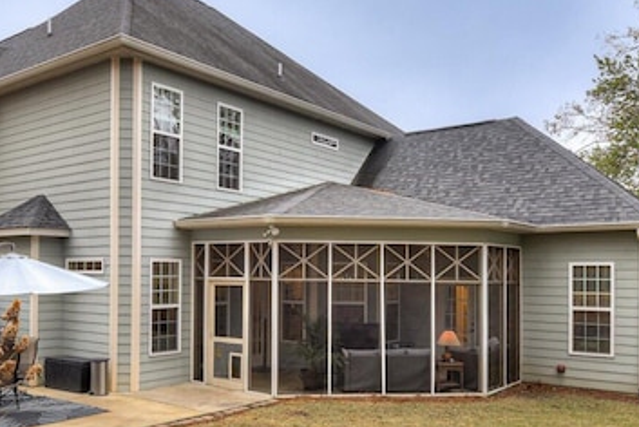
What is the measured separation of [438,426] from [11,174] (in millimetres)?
9368

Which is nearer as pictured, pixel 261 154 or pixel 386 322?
pixel 386 322

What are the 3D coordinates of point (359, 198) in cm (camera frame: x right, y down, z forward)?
(73, -28, 1188)

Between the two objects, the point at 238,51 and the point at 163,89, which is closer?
the point at 163,89

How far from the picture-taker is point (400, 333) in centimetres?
1049

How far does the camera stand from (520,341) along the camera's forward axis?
12.4 m

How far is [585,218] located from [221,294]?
6.82m

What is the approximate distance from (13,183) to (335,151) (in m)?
7.51

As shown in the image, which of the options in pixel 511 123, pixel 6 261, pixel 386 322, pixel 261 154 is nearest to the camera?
pixel 6 261

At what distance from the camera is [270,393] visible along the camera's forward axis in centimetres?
996

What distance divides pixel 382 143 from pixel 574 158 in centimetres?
515

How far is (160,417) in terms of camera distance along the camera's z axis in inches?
321

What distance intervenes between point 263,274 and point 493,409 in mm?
4225

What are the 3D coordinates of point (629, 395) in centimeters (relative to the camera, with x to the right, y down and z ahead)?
(549, 328, 1130)

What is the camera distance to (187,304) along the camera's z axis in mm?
10943

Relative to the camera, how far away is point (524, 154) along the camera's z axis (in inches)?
565

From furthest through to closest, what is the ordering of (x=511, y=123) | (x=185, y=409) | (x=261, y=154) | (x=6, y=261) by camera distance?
(x=511, y=123), (x=261, y=154), (x=185, y=409), (x=6, y=261)

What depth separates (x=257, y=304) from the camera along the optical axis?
403 inches

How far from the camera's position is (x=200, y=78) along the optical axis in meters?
11.3

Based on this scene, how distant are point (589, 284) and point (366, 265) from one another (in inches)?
178

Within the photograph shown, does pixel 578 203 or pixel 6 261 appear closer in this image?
pixel 6 261

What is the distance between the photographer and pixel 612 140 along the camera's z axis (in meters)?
17.1

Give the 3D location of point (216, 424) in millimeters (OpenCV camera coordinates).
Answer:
(-1426, 2902, 8084)
